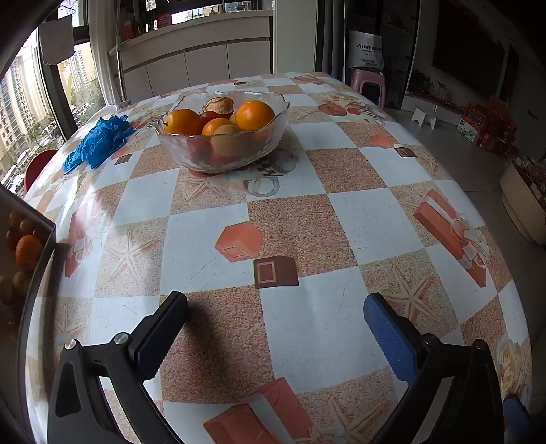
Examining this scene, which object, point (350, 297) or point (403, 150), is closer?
point (350, 297)

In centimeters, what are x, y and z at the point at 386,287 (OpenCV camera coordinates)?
(6.9, 3.4, 11.5)

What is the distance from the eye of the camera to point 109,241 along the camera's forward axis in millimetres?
135

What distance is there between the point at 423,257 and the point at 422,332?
55 millimetres

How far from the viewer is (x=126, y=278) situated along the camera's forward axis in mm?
118

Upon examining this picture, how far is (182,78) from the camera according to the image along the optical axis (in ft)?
3.43

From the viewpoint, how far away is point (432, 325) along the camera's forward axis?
0.10 metres

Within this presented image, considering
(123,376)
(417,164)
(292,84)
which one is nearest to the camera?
(123,376)

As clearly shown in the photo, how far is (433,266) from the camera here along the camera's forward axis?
0.388 ft

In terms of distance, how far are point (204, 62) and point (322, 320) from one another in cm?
155.2

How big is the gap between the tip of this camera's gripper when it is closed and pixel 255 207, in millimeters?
60

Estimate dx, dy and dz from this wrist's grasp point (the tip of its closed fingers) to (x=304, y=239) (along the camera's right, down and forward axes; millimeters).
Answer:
(19, -30, 6)

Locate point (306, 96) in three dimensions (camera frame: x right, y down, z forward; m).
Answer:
(0.054, -0.236, 0.305)

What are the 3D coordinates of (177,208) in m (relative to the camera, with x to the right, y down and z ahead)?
(-0.078, -0.020, 0.155)

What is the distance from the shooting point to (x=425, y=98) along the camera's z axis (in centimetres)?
145.7

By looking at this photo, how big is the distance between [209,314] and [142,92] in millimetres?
1649

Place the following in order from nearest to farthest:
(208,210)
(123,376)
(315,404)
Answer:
(123,376), (315,404), (208,210)

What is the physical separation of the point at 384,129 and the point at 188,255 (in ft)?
0.88

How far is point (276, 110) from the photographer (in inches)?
7.06

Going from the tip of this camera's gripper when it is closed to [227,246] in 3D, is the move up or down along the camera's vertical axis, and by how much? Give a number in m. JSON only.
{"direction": "up", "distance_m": 0.026}

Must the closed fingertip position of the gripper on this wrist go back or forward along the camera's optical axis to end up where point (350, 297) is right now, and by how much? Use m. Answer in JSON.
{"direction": "back", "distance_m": 0.018}

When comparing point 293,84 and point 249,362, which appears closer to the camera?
point 249,362

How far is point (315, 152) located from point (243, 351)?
182 millimetres

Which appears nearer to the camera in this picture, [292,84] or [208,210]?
[208,210]

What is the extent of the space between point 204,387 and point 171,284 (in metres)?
0.07

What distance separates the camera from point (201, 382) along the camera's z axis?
8.4 centimetres

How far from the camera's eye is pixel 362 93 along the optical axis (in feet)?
3.97
